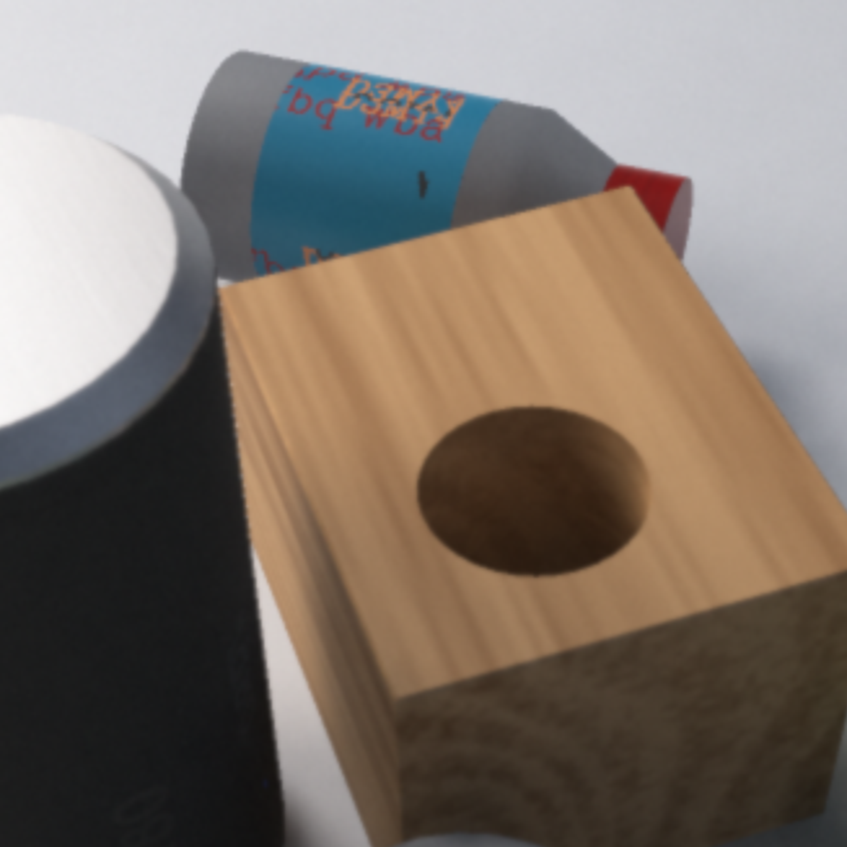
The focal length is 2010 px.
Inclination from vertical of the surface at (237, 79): 88°
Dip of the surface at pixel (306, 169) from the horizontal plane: 44°
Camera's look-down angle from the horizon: 45°
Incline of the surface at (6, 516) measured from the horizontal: 90°
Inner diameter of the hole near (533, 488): 1.3 inches
